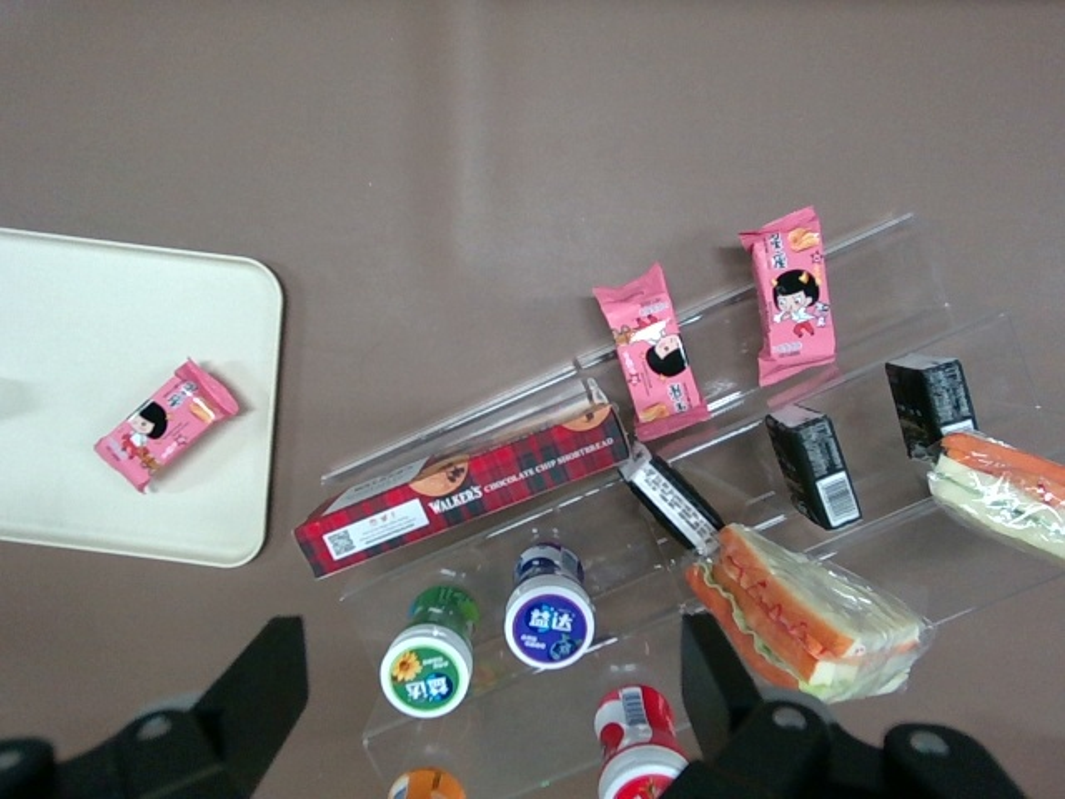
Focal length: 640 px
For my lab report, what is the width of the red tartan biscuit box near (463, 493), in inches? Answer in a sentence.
The true width of the red tartan biscuit box near (463, 493) is 1.8 in.
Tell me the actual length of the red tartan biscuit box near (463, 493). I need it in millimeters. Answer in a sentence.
The real-world length of the red tartan biscuit box near (463, 493) comes to approximately 237 mm.
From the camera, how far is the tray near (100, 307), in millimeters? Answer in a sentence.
In this image, the depth of the tray near (100, 307) is roughly 538 mm.
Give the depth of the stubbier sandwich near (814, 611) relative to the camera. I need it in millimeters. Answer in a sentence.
The distance between the lens and the stubbier sandwich near (814, 611) is 312 mm.
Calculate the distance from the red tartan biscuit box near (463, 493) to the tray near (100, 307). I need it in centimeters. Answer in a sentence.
The tray near (100, 307) lies at a distance from the red tartan biscuit box near (463, 493) of about 36.4 cm.
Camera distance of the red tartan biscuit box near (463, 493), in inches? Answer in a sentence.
Seen from the camera, the red tartan biscuit box near (463, 493) lies at a depth of 17.3 in.
